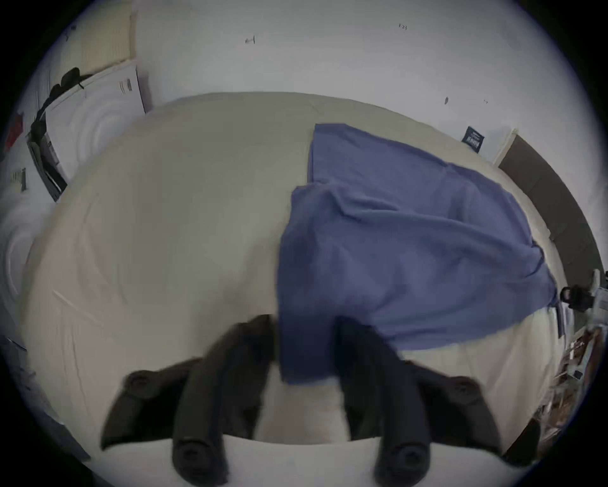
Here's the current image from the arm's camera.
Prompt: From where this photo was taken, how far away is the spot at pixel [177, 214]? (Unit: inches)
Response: Depth: 6.0 inches.

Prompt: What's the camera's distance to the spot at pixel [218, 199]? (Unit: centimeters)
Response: The spot at pixel [218, 199] sits about 16.6 centimeters away.

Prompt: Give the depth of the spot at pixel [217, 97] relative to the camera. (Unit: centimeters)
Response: It's about 53.4 centimeters away.

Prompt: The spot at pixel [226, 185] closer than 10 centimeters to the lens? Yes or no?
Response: No

